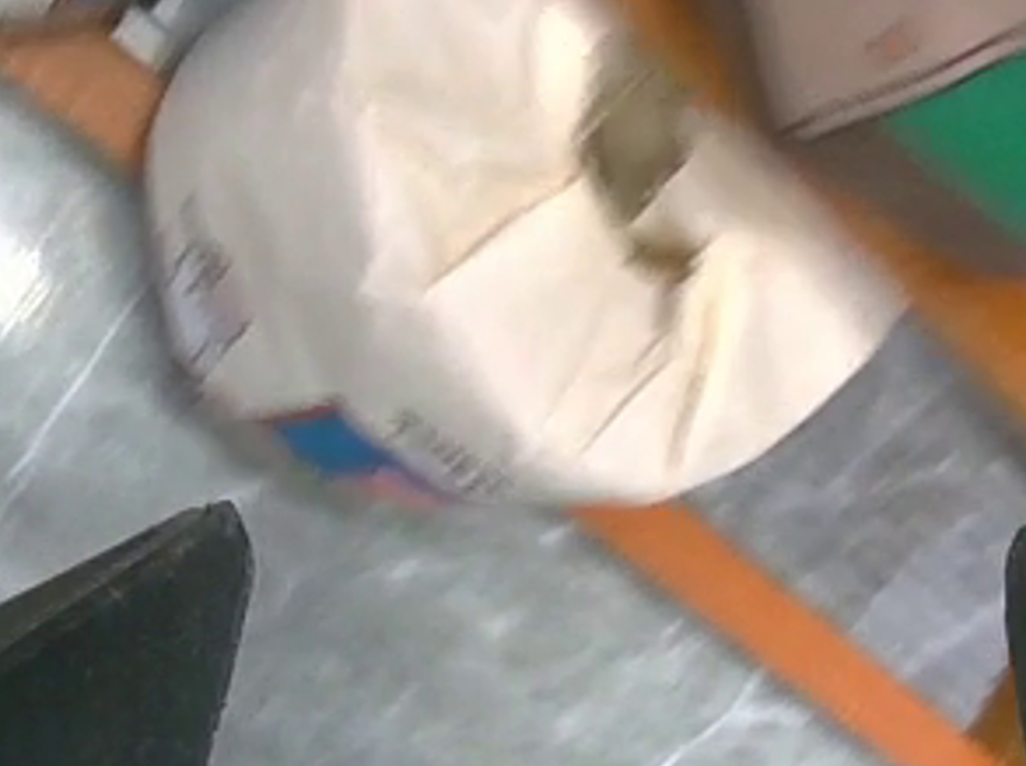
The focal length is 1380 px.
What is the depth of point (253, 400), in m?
0.261
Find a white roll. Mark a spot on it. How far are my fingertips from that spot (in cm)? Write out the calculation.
Where the fingertips would meet: at (619, 549), depth ~ 14.9 cm
White roll: at (463, 253), depth ~ 20.6 cm
Ahead = object depth - fingertip depth = 20.6 - 14.9 = 5.7 cm
Right of the fingertips ~ -2.6 cm
Down from the fingertips ~ -3.8 cm
Straight-line distance = sqrt(ahead**2 + right**2 + down**2) = sqrt(5.7**2 + (-2.6)**2 + (-3.8)**2) = 7.3 cm
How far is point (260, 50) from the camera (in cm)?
22.3
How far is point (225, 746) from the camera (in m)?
0.329
